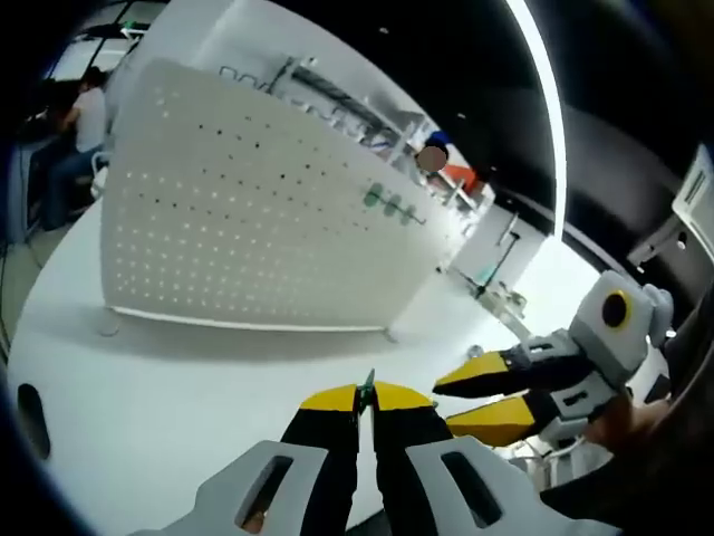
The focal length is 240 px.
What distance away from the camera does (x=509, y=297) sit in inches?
133.50

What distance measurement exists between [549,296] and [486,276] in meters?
3.562

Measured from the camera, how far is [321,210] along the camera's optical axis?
0.347 metres

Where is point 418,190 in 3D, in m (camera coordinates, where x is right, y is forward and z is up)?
(0.112, 0.426, 0.157)

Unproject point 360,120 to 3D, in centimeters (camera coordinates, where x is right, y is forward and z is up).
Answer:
(0.5, 257.9, 194.4)

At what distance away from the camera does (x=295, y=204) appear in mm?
319

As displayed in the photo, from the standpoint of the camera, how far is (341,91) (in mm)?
1800

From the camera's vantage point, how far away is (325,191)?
0.330m

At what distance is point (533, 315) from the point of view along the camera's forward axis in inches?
166.43

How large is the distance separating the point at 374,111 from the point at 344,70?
77.3 cm

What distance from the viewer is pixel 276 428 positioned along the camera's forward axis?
268 mm

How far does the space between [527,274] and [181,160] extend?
5931 mm

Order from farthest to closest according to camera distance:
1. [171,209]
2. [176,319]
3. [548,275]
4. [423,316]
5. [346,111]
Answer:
[548,275] → [346,111] → [423,316] → [176,319] → [171,209]

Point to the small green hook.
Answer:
[366, 389]

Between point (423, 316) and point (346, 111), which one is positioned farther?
point (346, 111)

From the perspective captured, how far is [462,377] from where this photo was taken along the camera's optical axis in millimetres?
115

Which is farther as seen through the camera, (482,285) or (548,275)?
(548,275)

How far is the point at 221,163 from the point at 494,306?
346.0cm
